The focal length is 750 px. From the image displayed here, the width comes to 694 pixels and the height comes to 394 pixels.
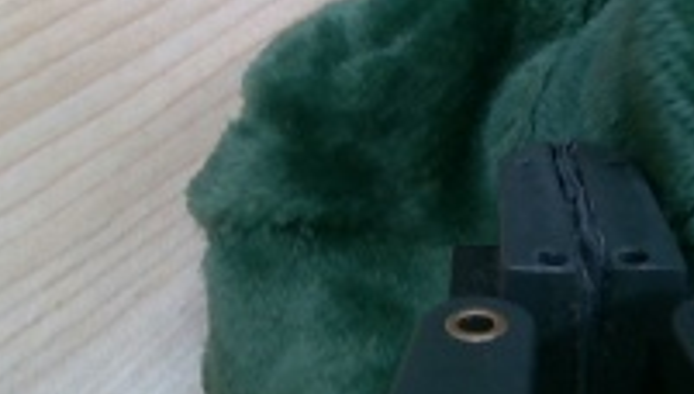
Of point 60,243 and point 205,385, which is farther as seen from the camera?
point 60,243

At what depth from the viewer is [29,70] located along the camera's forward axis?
196 mm

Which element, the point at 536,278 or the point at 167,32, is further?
the point at 167,32

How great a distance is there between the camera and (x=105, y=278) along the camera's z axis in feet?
0.566

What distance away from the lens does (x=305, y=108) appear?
117mm

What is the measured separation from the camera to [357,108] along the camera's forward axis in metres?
0.119

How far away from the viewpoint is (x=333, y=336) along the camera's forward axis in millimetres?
109

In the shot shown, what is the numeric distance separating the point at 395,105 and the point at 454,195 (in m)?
0.019

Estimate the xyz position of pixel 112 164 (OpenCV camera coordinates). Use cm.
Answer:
(-5.3, -0.8, 18.6)

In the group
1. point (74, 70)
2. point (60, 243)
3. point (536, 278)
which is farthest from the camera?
point (74, 70)

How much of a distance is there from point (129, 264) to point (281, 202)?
0.073m

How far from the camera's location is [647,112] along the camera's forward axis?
0.293 feet

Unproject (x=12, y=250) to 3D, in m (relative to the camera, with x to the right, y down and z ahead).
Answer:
(-0.070, 0.011, 0.174)

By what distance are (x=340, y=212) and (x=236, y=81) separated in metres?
0.092

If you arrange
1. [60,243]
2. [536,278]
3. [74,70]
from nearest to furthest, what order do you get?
[536,278] → [60,243] → [74,70]

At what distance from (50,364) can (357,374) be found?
0.084 meters

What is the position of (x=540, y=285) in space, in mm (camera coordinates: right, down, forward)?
(20, 9, 76)

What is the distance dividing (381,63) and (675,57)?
50 millimetres

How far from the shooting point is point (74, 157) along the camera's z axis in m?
0.186

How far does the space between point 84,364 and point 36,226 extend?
3.4 cm

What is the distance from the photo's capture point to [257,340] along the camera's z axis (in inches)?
4.43

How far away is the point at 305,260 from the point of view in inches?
4.47
